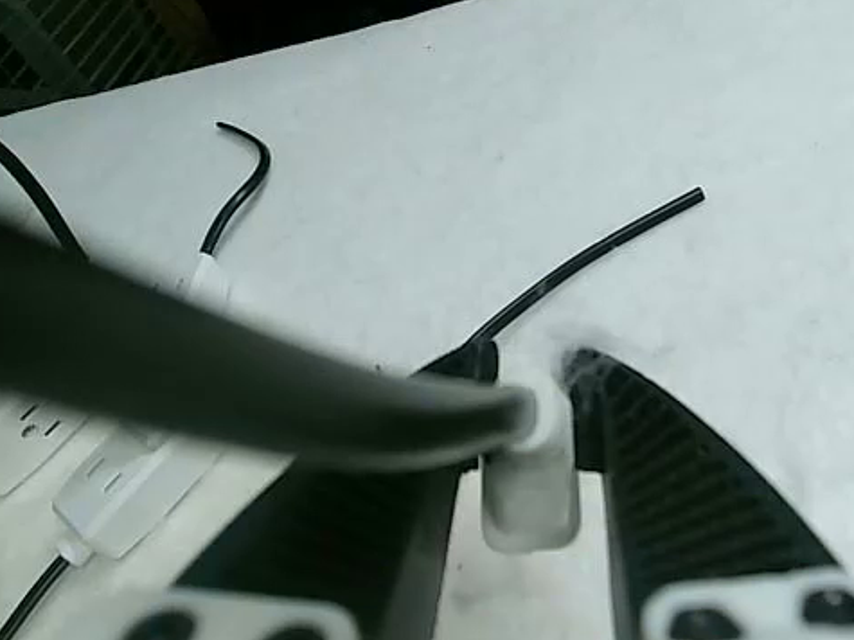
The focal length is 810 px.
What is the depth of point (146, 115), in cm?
48.0
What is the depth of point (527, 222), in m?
0.319
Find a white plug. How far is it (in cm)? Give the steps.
Location: (527, 495)
Edges: (482, 465), (574, 465)
Apparent size = 574 - 482 = 92 px
Physical size ≈ 1.3 cm
Distance from the camera = focal length × physical size / apparent size = 810 × 1.3 / 92 = 11.4 cm
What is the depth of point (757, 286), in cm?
26.5
